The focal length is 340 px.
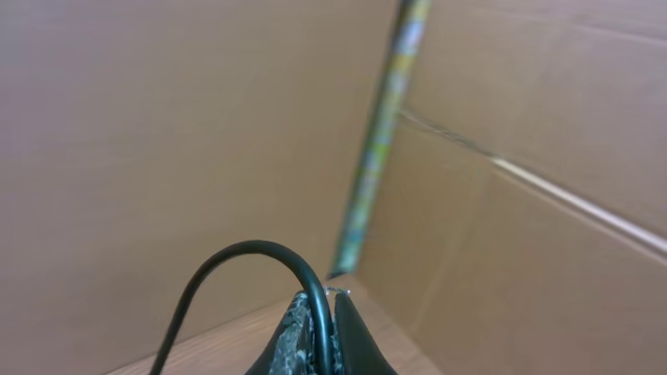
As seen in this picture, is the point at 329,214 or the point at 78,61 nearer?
the point at 78,61

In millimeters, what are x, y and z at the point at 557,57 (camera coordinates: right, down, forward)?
(287, -162, 424)

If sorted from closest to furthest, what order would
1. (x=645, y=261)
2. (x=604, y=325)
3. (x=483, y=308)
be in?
(x=645, y=261), (x=604, y=325), (x=483, y=308)

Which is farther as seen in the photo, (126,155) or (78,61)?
(126,155)

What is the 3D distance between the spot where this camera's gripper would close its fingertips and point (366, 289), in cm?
76.3

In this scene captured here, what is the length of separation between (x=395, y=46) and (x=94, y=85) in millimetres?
456

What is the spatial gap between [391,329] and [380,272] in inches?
4.91

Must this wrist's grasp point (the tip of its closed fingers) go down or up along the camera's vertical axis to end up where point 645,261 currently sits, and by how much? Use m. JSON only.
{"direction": "down", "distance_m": 0.054}

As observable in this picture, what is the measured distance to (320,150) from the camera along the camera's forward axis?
0.61 meters

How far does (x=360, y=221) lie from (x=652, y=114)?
54.4 centimetres

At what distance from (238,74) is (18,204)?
0.973 feet

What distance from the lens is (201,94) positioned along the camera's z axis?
17.30 inches

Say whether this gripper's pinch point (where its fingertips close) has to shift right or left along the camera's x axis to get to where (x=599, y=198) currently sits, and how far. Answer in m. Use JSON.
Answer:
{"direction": "right", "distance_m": 0.334}

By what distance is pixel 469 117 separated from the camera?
53.5 cm

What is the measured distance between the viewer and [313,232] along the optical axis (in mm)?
716

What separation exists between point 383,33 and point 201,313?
0.60 m

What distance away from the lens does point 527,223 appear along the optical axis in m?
0.49

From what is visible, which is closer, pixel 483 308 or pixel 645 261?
pixel 645 261

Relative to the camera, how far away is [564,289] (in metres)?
0.47

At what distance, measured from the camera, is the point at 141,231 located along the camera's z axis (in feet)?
1.59

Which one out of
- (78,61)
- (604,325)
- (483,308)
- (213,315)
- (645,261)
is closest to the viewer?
(78,61)

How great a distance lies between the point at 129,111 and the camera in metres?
0.40

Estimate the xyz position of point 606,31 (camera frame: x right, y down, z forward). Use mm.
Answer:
(314, -176, 382)

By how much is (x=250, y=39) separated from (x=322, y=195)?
328mm

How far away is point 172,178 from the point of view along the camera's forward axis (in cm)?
47.3

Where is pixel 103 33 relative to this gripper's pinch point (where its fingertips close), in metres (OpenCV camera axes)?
(-0.237, -0.194, 0.254)

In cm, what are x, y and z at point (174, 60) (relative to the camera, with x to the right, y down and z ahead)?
(-18.6, -14.9, 40.1)
